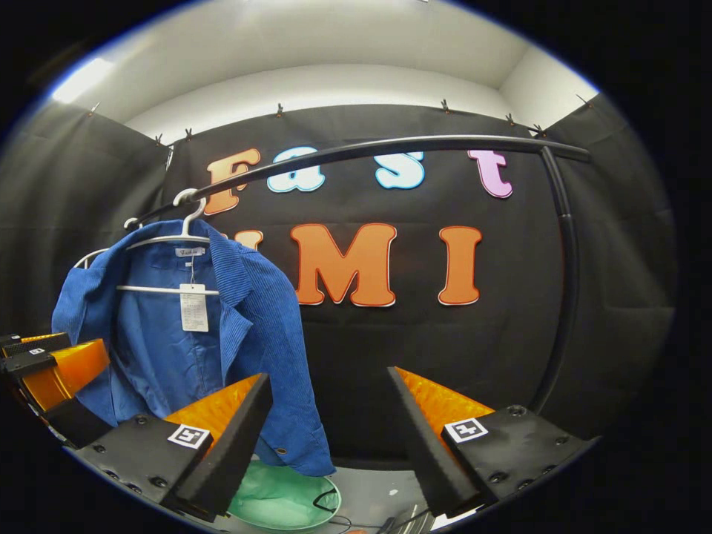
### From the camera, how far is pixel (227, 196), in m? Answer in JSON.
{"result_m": 0.838}

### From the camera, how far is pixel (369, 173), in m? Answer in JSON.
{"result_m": 0.873}

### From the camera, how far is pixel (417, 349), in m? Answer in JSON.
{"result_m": 0.811}

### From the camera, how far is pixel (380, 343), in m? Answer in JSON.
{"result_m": 0.816}

